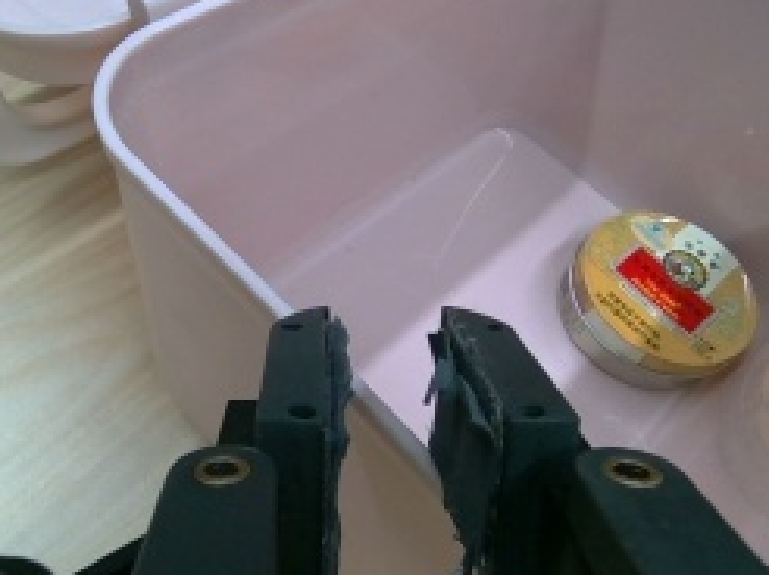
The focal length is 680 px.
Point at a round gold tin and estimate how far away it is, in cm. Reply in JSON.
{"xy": [658, 298], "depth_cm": 25.0}
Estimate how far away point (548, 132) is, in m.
0.307
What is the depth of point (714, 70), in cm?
24.1
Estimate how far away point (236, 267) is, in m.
0.108
